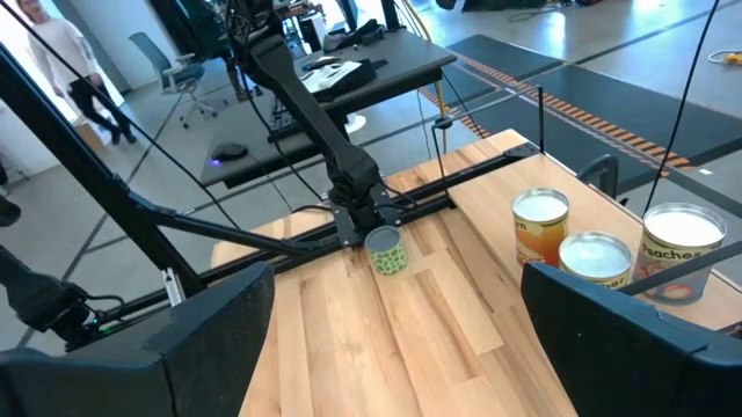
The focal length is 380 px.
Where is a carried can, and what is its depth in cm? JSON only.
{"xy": [594, 253], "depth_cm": 40.4}
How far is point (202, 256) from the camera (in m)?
2.06
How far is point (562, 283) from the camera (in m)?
0.09
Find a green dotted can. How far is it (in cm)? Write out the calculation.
Location: (387, 255)
Edge pixels: (379, 229), (394, 274)
Span in pixels = √((394 − 379)² + (274 − 229)²) = 47 px
Physical span ≈ 8.2 cm
Distance = focal length × physical span ÷ span in pixels = 380 × 8.2 ÷ 47 = 66.3 cm
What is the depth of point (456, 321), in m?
0.55
